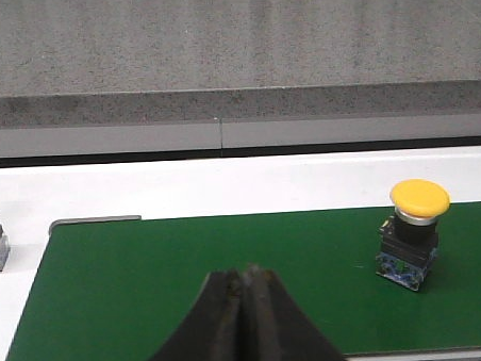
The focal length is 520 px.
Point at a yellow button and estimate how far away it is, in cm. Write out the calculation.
Pixel: (417, 197)
Edges: (392, 198), (449, 198)
Size in the image = 449 - 392 = 57 px
Real size ≈ 3.8 cm
Depth = focal length · real size / size in the image = 520 · 3.8 / 57 = 34.7 cm
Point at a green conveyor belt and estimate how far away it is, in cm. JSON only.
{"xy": [117, 283], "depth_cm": 39.7}
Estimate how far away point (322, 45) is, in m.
0.697
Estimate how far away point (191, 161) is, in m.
0.654
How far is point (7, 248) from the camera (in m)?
0.524
